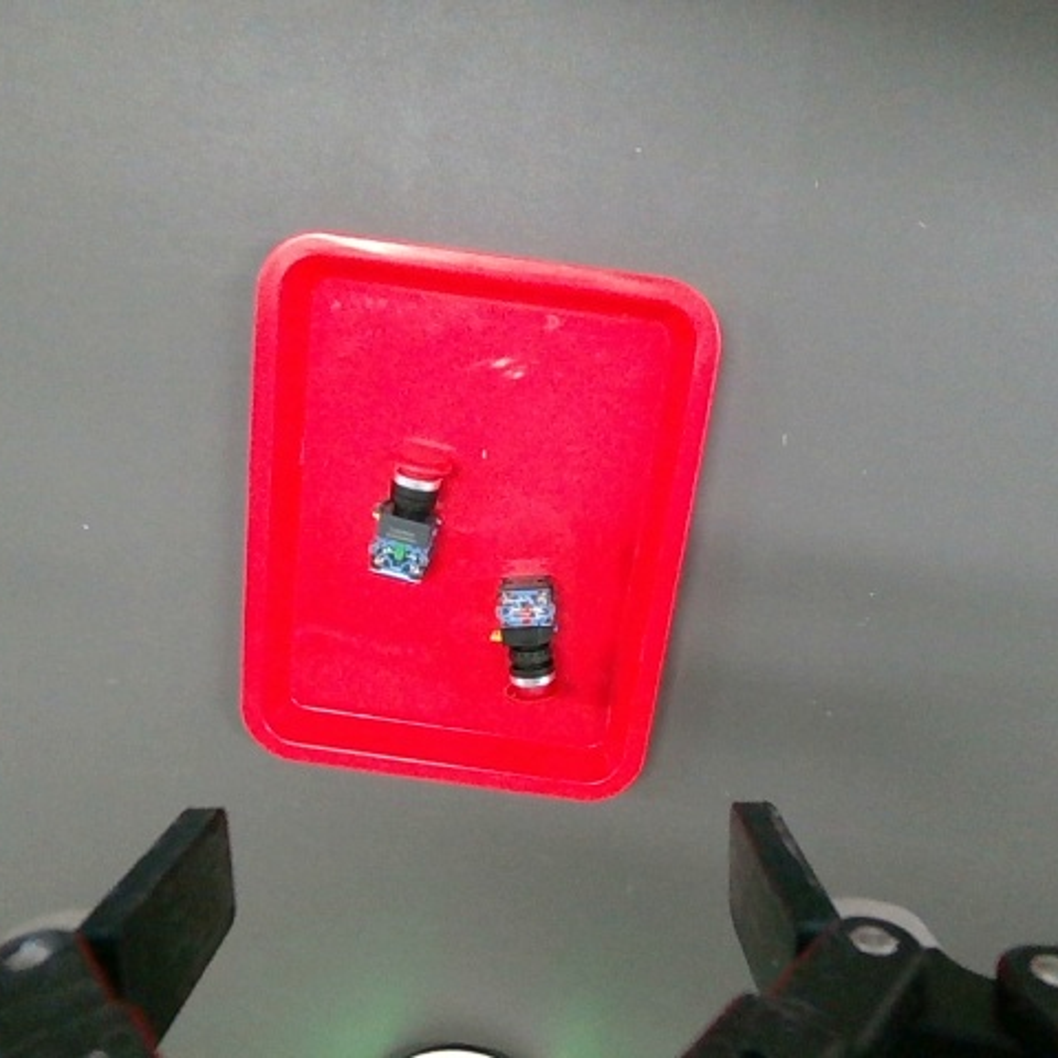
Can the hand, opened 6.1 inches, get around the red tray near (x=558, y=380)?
No.

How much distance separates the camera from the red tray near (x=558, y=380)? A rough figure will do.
Approximately 20 inches.

